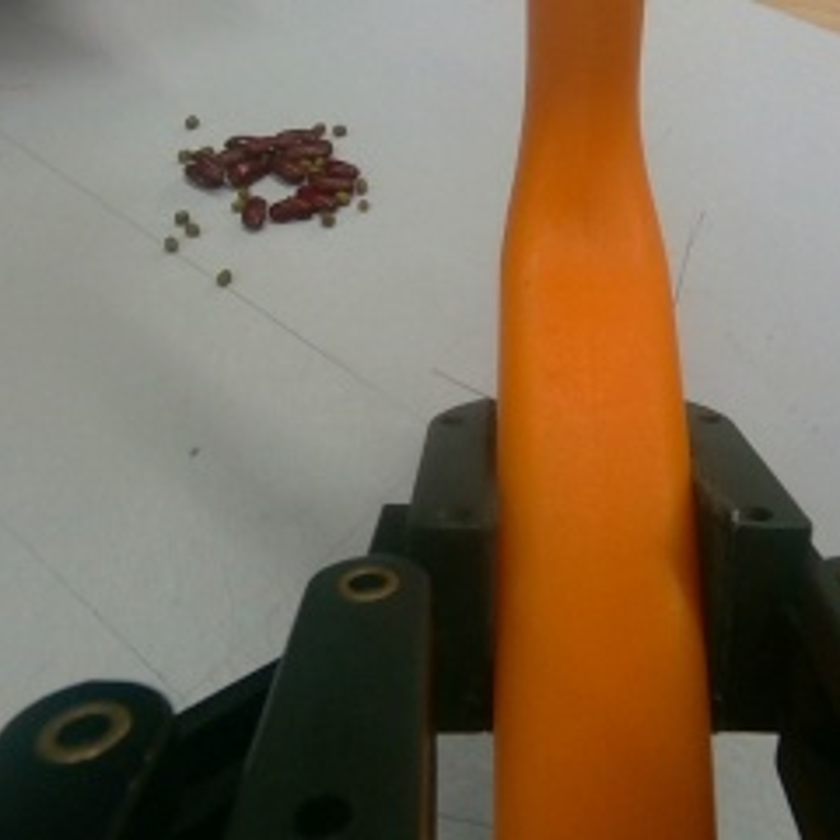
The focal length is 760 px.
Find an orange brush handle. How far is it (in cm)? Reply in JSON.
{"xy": [603, 684], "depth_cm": 7.6}
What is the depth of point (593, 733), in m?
0.074
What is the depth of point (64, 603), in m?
0.181
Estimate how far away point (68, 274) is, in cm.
24.4
